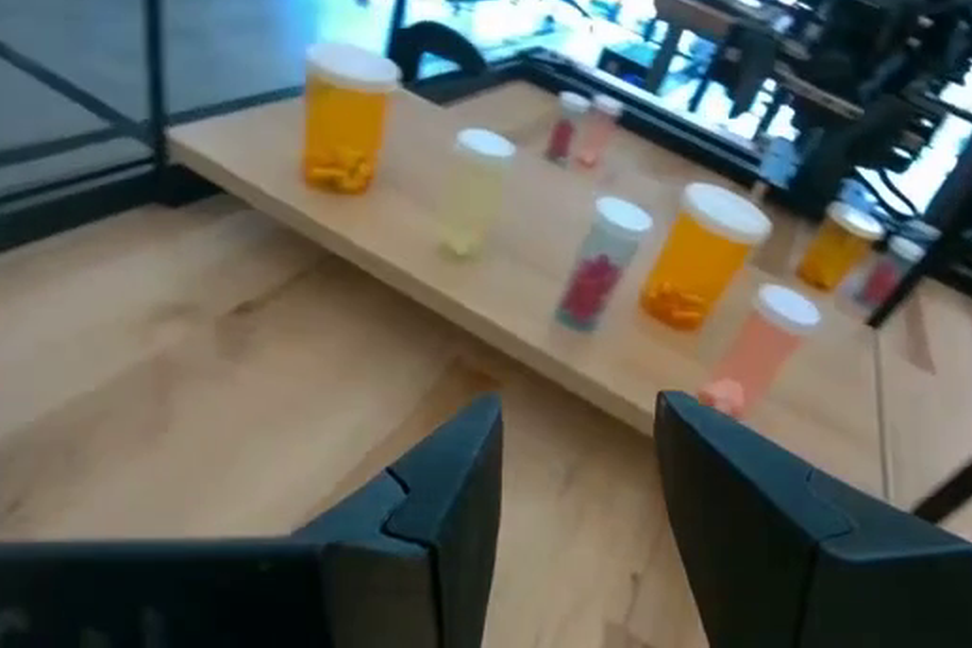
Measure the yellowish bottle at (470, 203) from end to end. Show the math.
Physical span ≈ 6.3 cm
Edge pixels: (458, 256), (488, 133)
Span in the image = √((488 − 458)² + (256 − 133)²) = 127 px
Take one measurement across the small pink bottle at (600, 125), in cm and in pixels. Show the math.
Physical span ≈ 6.7 cm
Edge pixels: (587, 167), (610, 97)
Span in the image = √((610 − 587)² + (167 − 97)²) = 74 px
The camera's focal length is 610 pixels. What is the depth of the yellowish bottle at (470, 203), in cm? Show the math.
Distance from the camera = focal length × physical span ÷ span in the image = 610 × 6.3 ÷ 127 = 30.3 cm
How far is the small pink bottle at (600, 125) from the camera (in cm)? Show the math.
Distance from the camera = focal length × physical span ÷ span in the image = 610 × 6.7 ÷ 74 = 55.2 cm
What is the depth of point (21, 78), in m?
2.046
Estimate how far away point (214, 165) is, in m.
0.311
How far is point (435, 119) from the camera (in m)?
0.438
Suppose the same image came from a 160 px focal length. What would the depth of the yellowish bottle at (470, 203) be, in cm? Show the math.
Distance from the camera = focal length × physical span ÷ span in the image = 160 × 6.3 ÷ 127 = 7.9 cm
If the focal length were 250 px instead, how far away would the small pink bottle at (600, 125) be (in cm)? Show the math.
Distance from the camera = focal length × physical span ÷ span in the image = 250 × 6.7 ÷ 74 = 22.6 cm
